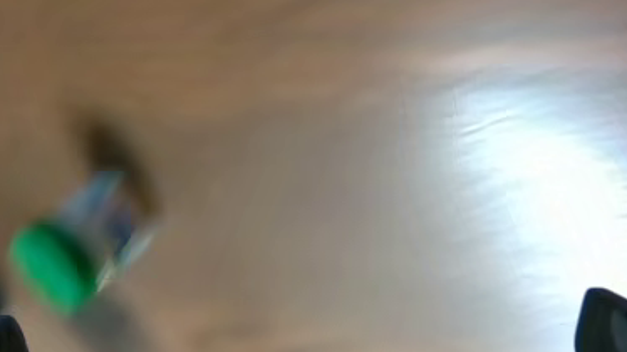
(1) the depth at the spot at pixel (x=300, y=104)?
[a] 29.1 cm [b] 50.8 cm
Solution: a
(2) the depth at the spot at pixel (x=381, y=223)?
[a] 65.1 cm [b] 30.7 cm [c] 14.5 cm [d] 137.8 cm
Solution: b
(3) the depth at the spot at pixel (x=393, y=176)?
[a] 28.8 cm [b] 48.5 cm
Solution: a
